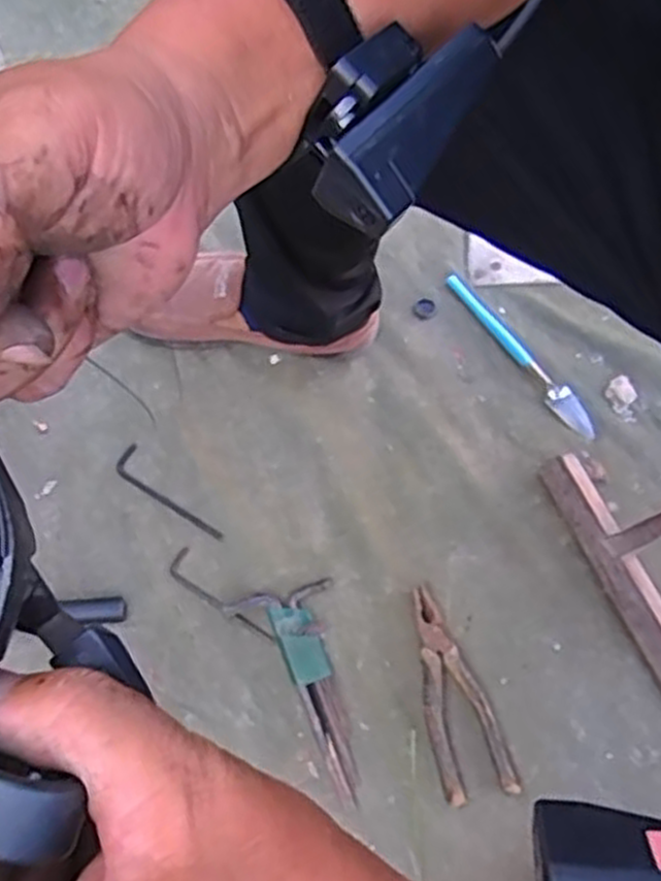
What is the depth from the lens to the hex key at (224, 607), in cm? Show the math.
Edges: (168, 572), (274, 637)
True span across the line of sight ≈ 11.1 cm
Span in the image = √((274 - 168)² + (637 - 572)²) = 124 px
Focal length ≈ 810 px
Distance from the camera = focal length × true span / span in the image = 810 × 11.1 / 124 = 72.5 cm
